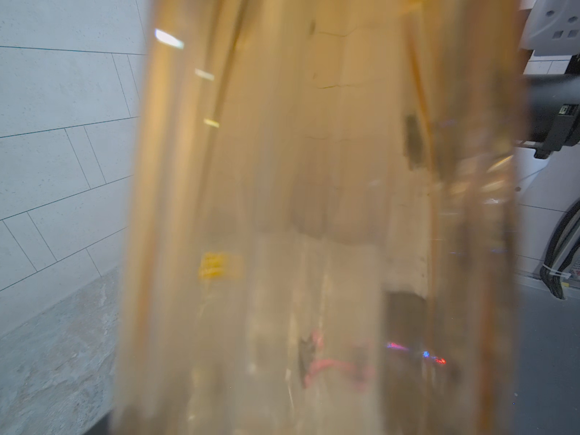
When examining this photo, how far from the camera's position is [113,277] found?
0.599 metres

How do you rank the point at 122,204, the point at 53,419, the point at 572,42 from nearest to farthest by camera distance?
the point at 572,42, the point at 53,419, the point at 122,204

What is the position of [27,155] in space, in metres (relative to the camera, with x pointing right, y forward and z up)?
(-0.514, 0.493, 0.115)

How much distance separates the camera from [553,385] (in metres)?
0.371

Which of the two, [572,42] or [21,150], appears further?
[21,150]

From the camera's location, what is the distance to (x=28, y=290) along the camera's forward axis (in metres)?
0.527

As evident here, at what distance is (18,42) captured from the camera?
457mm

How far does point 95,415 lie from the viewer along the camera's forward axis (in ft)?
1.152

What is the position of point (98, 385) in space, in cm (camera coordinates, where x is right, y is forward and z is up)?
(-30.7, 38.6, -25.4)

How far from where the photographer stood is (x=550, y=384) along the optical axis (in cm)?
37.2

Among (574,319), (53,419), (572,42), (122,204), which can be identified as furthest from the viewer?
(122,204)

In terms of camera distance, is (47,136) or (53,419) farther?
(47,136)

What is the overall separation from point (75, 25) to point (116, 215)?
38.8 cm

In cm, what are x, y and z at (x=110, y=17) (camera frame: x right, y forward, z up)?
(-39.9, 56.8, 41.5)

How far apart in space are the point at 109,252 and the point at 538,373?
0.946m

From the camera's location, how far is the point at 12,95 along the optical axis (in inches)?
18.20

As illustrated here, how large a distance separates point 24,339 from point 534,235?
3.586 ft

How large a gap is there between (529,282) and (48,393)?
0.977 m

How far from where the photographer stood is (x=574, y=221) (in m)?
0.512

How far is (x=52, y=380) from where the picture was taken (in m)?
0.394

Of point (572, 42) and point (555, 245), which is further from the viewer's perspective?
point (555, 245)

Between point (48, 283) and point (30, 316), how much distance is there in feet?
0.245

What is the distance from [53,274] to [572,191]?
45.04 inches
